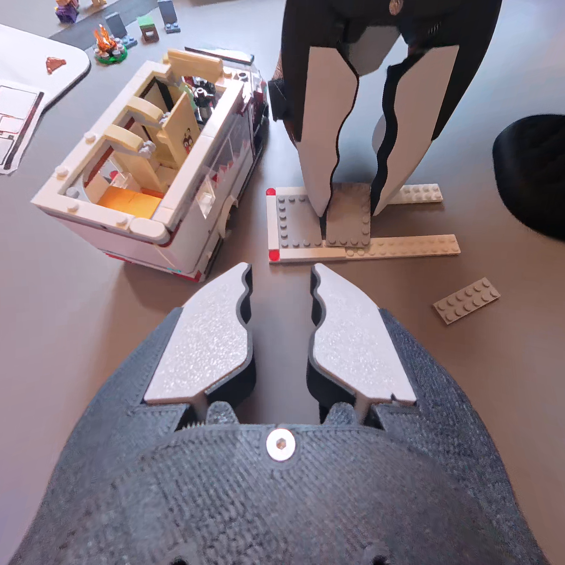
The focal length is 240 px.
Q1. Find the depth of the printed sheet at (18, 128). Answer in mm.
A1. 207mm

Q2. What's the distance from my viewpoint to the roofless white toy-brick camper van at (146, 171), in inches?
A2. 5.6in

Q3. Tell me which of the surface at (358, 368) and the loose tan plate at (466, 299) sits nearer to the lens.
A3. the surface at (358, 368)

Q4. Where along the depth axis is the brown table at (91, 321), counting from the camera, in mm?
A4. 157mm

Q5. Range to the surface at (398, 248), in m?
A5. 0.180m

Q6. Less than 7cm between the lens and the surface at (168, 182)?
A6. no

